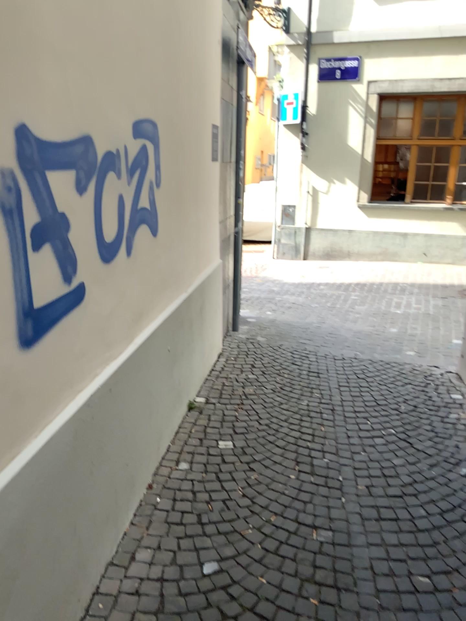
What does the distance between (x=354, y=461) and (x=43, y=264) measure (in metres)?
2.10

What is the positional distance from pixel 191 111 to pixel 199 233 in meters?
0.96

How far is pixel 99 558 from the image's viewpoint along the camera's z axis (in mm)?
2094

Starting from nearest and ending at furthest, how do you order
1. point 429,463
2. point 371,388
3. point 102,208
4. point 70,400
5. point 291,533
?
point 70,400, point 102,208, point 291,533, point 429,463, point 371,388

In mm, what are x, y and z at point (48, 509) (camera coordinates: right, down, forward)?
(-578, 648, 1622)

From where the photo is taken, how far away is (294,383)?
13.1 ft

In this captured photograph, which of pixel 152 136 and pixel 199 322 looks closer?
pixel 152 136

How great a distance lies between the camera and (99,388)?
6.66ft

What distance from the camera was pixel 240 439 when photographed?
309 cm

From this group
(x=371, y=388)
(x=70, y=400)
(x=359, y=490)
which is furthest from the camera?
(x=371, y=388)

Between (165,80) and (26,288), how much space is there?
1931mm

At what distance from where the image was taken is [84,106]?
183cm

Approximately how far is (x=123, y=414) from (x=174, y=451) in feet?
1.98

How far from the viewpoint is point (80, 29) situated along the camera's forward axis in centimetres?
175

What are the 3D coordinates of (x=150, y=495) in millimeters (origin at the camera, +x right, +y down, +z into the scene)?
(-392, 920, 2477)

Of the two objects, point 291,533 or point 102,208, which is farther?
point 291,533

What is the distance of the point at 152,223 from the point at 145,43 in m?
0.88

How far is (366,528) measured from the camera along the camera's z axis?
2359mm

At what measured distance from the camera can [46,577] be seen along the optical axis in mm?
1630

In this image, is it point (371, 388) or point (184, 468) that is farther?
point (371, 388)

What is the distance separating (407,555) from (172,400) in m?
1.65

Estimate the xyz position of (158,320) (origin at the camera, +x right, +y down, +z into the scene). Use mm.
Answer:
(-407, 91, 2824)

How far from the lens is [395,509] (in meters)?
2.50
